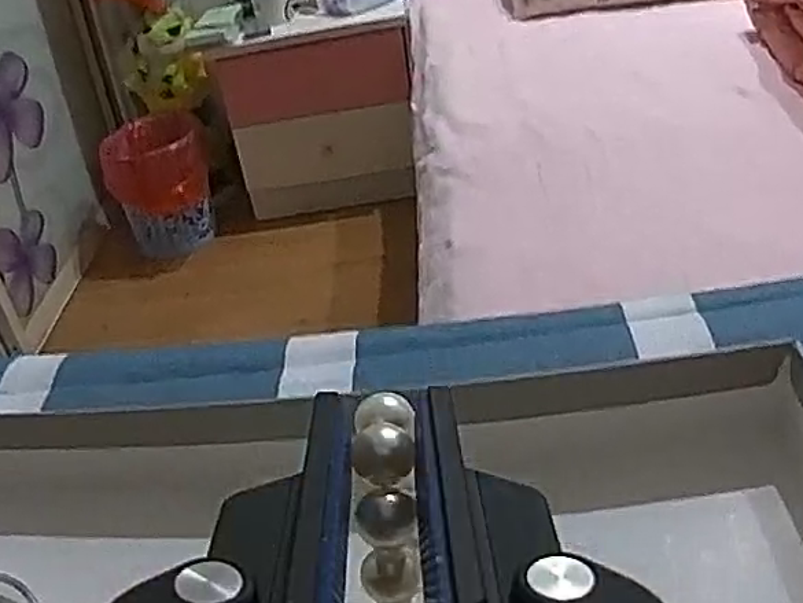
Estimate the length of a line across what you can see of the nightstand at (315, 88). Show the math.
True span ≈ 45.3 cm
Edge pixels: (304, 18), (336, 208)
Span in the image = √((336 - 304)² + (208 - 18)²) = 193 px
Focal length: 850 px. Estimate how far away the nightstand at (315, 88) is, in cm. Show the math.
Depth = focal length · true span / span in the image = 850 · 45.3 / 193 = 199.5 cm
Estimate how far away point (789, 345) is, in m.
0.22
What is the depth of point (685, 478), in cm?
22.5
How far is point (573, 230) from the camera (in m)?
0.96
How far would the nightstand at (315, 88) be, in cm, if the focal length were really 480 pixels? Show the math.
Depth = focal length · true span / span in the image = 480 · 45.3 / 193 = 112.7 cm
